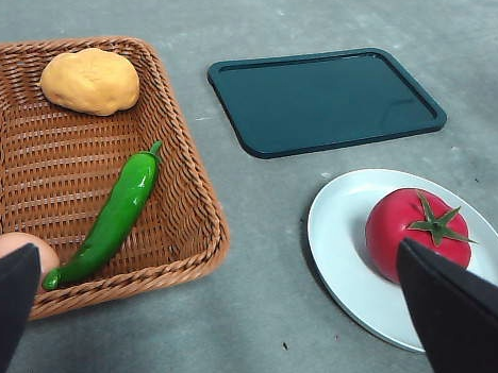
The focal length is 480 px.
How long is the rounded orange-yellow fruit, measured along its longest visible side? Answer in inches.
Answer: approximately 3.6 inches
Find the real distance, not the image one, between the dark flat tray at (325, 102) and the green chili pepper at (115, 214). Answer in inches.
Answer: approximately 12.2 inches
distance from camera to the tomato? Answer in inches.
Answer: approximately 15.2 inches
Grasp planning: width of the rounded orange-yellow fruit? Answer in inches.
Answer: approximately 2.5 inches
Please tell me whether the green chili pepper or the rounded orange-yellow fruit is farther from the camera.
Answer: the rounded orange-yellow fruit
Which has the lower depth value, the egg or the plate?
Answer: the egg
